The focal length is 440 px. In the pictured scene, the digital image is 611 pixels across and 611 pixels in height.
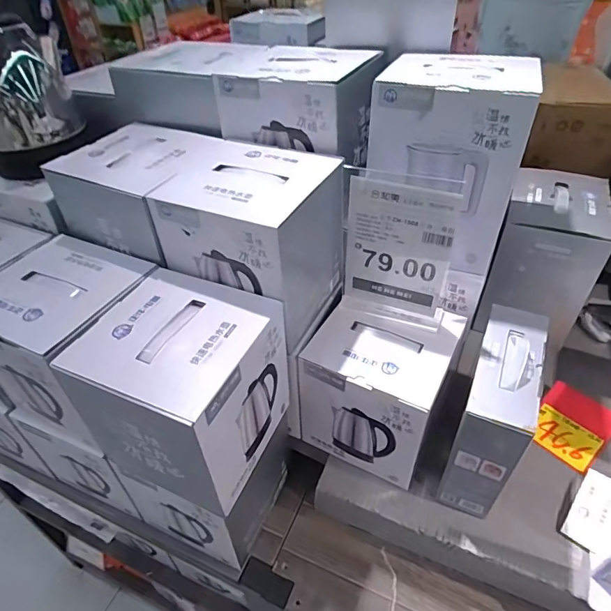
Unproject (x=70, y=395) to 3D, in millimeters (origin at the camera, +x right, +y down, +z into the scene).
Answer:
(-283, 108, 527)

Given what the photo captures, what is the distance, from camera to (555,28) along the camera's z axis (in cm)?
99.4

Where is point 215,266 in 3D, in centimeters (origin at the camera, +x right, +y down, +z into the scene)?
(-11.3, -4.9, 55.1)

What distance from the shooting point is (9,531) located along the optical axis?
1.421 meters

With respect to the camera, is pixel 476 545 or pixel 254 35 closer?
pixel 476 545

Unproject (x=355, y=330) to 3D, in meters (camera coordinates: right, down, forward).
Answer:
(0.073, 0.036, 0.641)

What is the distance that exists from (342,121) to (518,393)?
0.407m

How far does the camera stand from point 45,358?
0.474 meters

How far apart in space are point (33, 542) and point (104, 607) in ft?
1.059

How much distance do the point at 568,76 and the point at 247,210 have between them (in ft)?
2.463

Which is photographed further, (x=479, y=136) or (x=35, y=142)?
(x=35, y=142)

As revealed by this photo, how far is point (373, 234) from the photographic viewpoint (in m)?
0.584

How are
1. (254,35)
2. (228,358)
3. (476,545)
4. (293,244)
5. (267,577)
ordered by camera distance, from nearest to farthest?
1. (228,358)
2. (293,244)
3. (476,545)
4. (267,577)
5. (254,35)

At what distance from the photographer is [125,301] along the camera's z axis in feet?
1.762

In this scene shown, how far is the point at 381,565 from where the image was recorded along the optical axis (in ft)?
2.223

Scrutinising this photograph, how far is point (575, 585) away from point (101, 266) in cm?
75.0

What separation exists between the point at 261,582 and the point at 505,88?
29.35 inches

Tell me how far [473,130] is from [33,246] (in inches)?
24.33

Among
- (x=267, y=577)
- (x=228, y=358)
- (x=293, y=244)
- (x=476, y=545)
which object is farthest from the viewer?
(x=267, y=577)

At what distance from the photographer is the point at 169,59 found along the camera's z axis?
0.694 m

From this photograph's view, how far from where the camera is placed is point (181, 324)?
0.502m

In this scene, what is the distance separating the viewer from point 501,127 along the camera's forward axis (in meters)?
0.516

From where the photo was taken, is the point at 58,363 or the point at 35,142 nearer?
the point at 58,363
